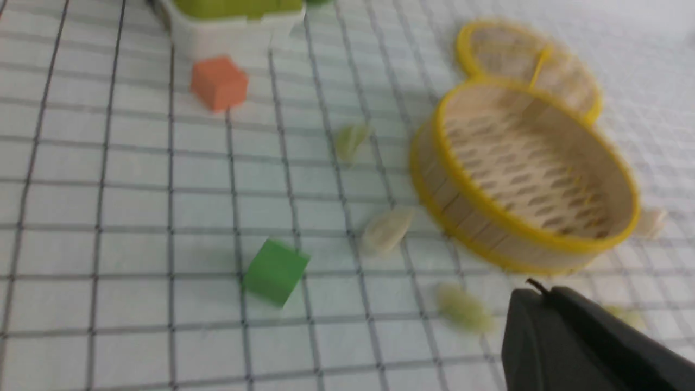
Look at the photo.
Question: What would you say the width of the green cube at column 278, row 264 is? Report lengths in m. Leave out the unit.
Answer: 0.035

Question: open gripper how much for the orange cube at column 218, row 80? Report lengths in m. Leave out the unit.
Answer: 0.050

Question: i need the depth for the green cube at column 278, row 264
Report lengths in m. Leave out the unit.
Answer: 0.341

